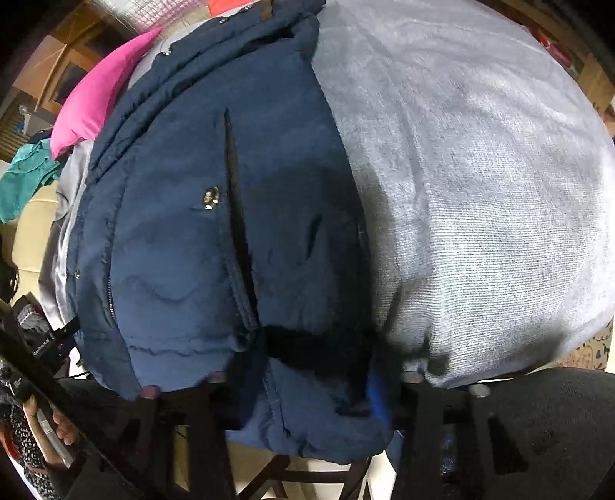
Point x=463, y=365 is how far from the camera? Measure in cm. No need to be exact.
Its depth is about 9 cm.
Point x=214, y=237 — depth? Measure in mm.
I'd estimate 122 mm.
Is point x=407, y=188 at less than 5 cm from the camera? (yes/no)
no
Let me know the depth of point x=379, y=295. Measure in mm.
It's 100 mm away.
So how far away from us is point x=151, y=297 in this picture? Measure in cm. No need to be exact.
Roughly 13 cm.
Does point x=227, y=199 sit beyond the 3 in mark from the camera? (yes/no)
yes
